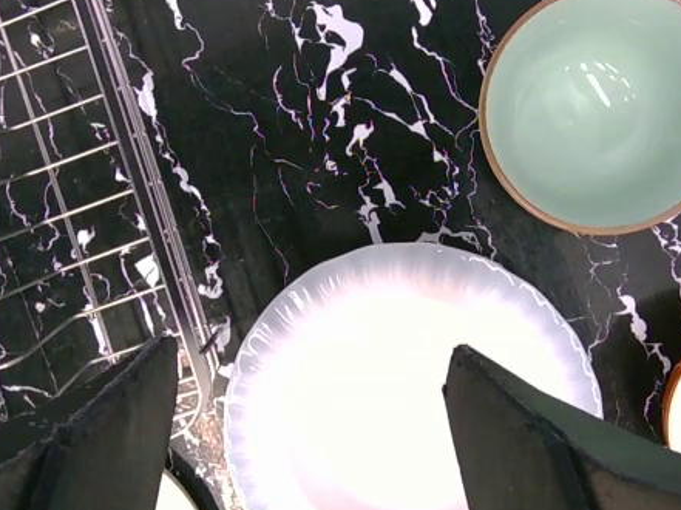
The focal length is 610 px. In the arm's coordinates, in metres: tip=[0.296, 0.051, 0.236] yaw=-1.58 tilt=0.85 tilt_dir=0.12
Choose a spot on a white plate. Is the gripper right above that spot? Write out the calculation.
White plate: pixel (385, 428)
Where the gripper would land: (361, 303)
Offset right in the picture ≈ 0.013 m
Offset up in the picture ≈ -0.078 m
Picture right, in the arm's axes = (cos(yaw), sin(yaw)) = (cos(-1.58), sin(-1.58)) = (-0.009, -1.000)
Picture up, in the arm's axes = (-sin(yaw), cos(yaw)) = (1.000, -0.009)
Move = offset right × picture right + offset up × picture up = 0.013 × (-0.009, -1.000) + (-0.078) × (1.000, -0.009) = (-0.078, -0.012) m
New position = tip + move = (0.296, 0.051) + (-0.078, -0.012) = (0.218, 0.039) m
Distance to move = √((-0.078)² + (-0.012)²) = 0.079 m
Lined up (within 0.02 m)? 0.079 ≥ 0.02, so no
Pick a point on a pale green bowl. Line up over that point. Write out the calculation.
Pale green bowl: pixel (612, 105)
Where the gripper would land: (361, 303)
Offset right in the picture ≈ 0.137 m
Offset up in the picture ≈ 0.106 m
Picture right, in the arm's axes = (cos(yaw), sin(yaw)) = (cos(-1.58), sin(-1.58)) = (-0.009, -1.000)
Picture up, in the arm's axes = (-sin(yaw), cos(yaw)) = (1.000, -0.009)
Move = offset right × picture right + offset up × picture up = 0.137 × (-0.009, -1.000) + 0.106 × (1.000, -0.009) = (0.105, -0.138) m
New position = tip + move = (0.296, 0.051) + (0.105, -0.138) = (0.401, -0.087) m
Distance to move = √(0.105² + (-0.138)²) = 0.173 m
Already lined up (within 0.02 m)? 0.173 ≥ 0.02, so no
